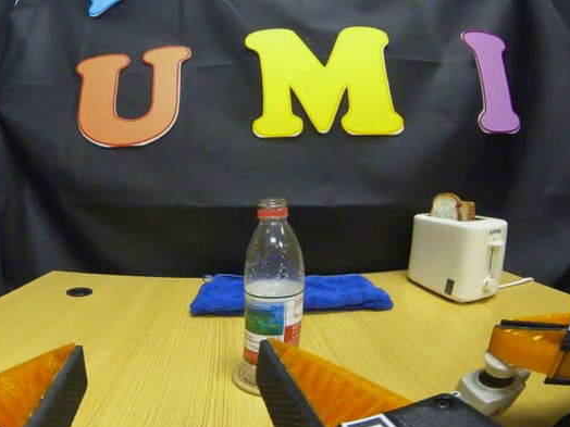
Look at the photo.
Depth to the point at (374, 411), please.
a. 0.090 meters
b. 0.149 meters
a
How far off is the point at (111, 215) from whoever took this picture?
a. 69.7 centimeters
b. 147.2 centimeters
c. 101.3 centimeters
a
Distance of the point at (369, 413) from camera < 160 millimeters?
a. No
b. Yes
b
